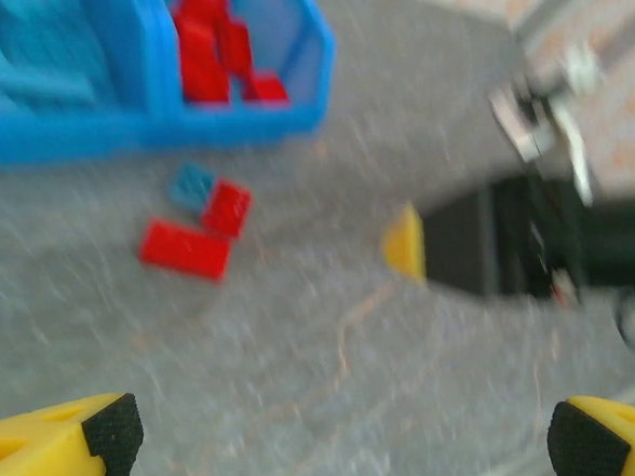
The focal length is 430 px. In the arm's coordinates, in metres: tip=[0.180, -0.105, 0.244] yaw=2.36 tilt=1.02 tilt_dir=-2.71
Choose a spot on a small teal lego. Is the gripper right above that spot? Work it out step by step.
Small teal lego: pixel (192, 185)
Going straight down, the gripper lands at: (174, 456)
Gap right in the picture: about -0.023 m (measured parallel to the ground, though from here the point appears right of the landing spot)
Gap up in the picture: about 0.206 m
Picture right, in the arm's axes = (cos(yaw), sin(yaw)) = (cos(2.36), sin(2.36)) = (-0.710, 0.704)
Picture up, in the arm's axes = (-sin(yaw), cos(yaw)) = (-0.704, -0.710)
Move = gap right * picture right + gap up * picture up = -0.023 * (-0.710, 0.704) + 0.206 * (-0.704, -0.710) = (-0.129, -0.162) m
Target = tip + move = (0.180, -0.105) + (-0.129, -0.162) = (0.051, -0.267) m
Distance to move = sqrt((-0.129)^2 + (-0.162)^2) = 0.207 m
Lined up (within 0.02 m)? 0.207 >= 0.02, so no
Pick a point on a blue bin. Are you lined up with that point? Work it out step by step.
Blue bin: pixel (147, 120)
Going straight down, the gripper lands at: (174, 456)
Gap right in the picture: about -0.066 m
Gap up in the picture: about 0.227 m
Picture right, in the arm's axes = (cos(yaw), sin(yaw)) = (cos(2.36), sin(2.36)) = (-0.710, 0.704)
Picture up, in the arm's axes = (-sin(yaw), cos(yaw)) = (-0.704, -0.710)
Move = gap right * picture right + gap up * picture up = -0.066 * (-0.710, 0.704) + 0.227 * (-0.704, -0.710) = (-0.113, -0.208) m
Target = tip + move = (0.180, -0.105) + (-0.113, -0.208) = (0.067, -0.313) m
Distance to move = sqrt((-0.113)^2 + (-0.208)^2) = 0.237 m
Lined up (within 0.02 m)? 0.237 >= 0.02, so no
